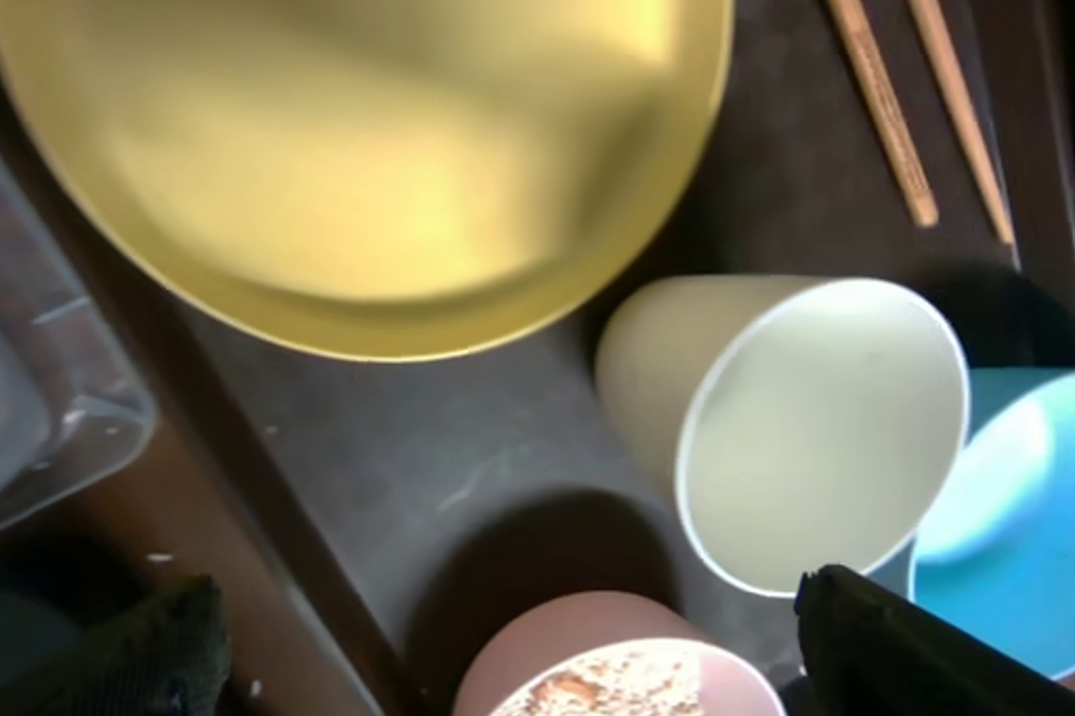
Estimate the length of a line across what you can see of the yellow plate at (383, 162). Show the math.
Real span ≈ 16.7 cm
Opposite edges: (57, 174), (689, 174)
Apparent span = 689 − 57 = 632 px
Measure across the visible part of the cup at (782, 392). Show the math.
Real span ≈ 7.5 cm
Opposite edges: (782, 278), (782, 595)
Apparent span = 595 − 278 = 317 px
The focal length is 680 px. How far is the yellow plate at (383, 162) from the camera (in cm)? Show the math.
Depth = focal length × real span ÷ apparent span = 680 × 16.7 ÷ 632 = 18.0 cm
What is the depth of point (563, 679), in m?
0.248
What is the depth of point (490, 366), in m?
0.221
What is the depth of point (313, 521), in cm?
22.1
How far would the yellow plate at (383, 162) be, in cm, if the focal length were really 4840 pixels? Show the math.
Depth = focal length × real span ÷ apparent span = 4840 × 16.7 ÷ 632 = 127.9 cm
